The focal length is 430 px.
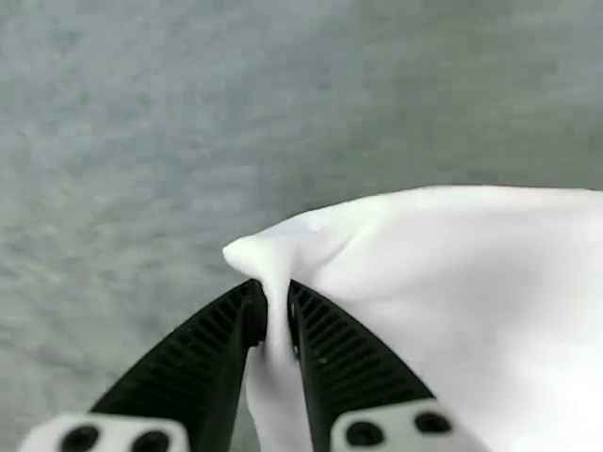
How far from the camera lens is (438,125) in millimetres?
149

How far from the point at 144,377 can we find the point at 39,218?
0.081 metres

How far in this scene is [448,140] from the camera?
151mm

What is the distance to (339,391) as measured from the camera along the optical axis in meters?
0.088

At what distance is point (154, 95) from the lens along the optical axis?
13.9 centimetres

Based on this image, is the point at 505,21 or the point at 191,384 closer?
the point at 191,384

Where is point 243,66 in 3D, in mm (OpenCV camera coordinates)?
(-15, -51, 140)

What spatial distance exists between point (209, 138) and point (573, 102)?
12.8 cm

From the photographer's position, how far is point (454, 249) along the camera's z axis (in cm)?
14.7

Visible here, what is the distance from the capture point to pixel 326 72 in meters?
0.143

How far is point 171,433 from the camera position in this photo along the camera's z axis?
0.072m

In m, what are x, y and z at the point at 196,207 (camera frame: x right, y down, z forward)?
(-0.032, -0.005, 0.146)

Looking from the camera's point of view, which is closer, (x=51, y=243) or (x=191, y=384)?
(x=191, y=384)

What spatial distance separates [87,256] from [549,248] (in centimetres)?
15.8

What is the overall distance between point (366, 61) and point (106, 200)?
0.098 metres

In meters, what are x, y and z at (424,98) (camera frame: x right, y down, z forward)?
(0.046, -0.042, 0.147)

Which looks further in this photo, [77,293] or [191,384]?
[77,293]

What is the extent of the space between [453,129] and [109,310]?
13.5 cm

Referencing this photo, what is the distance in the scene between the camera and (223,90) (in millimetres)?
141

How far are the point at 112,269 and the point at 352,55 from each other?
4.27 inches

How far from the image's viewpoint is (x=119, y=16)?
13.4 centimetres
